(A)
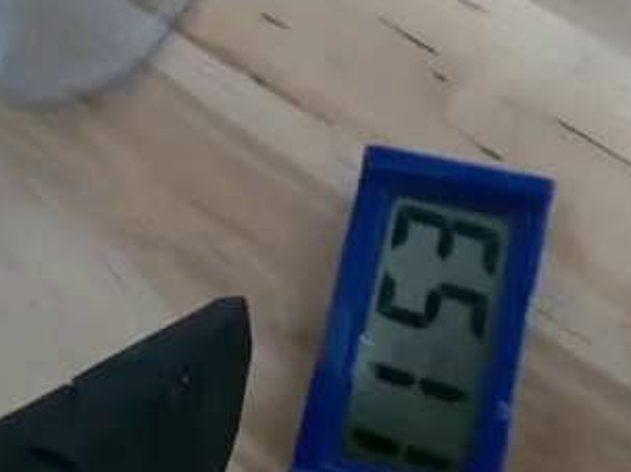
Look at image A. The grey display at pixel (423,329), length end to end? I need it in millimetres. 45 millimetres
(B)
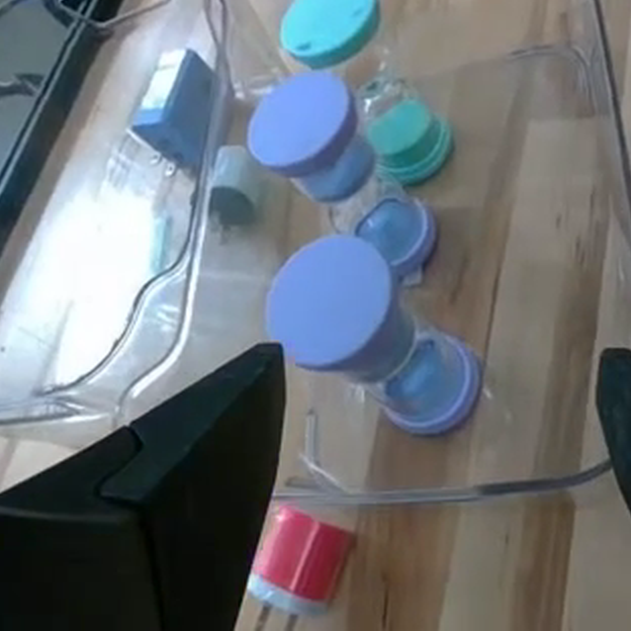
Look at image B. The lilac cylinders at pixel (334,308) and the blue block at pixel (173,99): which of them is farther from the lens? the blue block
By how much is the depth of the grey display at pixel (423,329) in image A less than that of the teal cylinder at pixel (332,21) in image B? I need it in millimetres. 149 millimetres
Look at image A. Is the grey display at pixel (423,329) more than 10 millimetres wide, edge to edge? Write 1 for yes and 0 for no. 1
